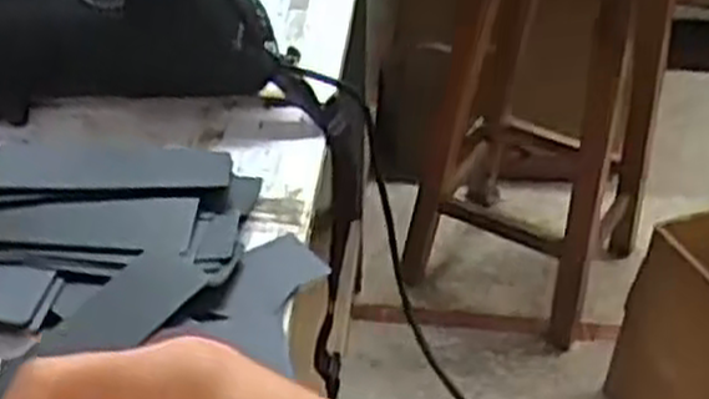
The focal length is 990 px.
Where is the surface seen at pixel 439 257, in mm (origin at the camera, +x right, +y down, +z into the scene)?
(140, 98, 1694)

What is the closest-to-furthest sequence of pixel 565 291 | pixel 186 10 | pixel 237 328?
1. pixel 237 328
2. pixel 186 10
3. pixel 565 291

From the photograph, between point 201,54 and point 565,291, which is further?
point 565,291

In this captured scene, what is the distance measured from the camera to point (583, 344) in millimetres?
1528

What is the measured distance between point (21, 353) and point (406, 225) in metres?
1.252

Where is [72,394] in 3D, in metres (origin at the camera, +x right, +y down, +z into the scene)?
(-0.080, 0.056, 0.273)

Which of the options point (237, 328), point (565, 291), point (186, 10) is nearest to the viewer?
point (237, 328)

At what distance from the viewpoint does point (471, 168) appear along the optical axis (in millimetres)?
1716

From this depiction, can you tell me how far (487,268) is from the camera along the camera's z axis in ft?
5.636

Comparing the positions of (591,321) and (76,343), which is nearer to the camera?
(76,343)

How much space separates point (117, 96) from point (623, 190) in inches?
41.46

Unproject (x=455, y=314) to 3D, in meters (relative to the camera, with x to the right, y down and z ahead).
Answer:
(0.161, 0.188, 1.633)

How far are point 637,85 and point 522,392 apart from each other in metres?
0.499

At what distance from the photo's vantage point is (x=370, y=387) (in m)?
1.491

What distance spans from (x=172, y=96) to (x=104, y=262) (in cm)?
19.8

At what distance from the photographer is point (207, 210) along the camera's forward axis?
1.921ft

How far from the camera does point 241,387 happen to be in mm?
280

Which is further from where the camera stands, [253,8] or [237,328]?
[253,8]

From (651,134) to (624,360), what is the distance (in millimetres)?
474

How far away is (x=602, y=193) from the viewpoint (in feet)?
5.138

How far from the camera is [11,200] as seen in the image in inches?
22.69

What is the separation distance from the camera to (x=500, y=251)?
1.714 m

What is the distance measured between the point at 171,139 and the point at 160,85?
0.190 feet
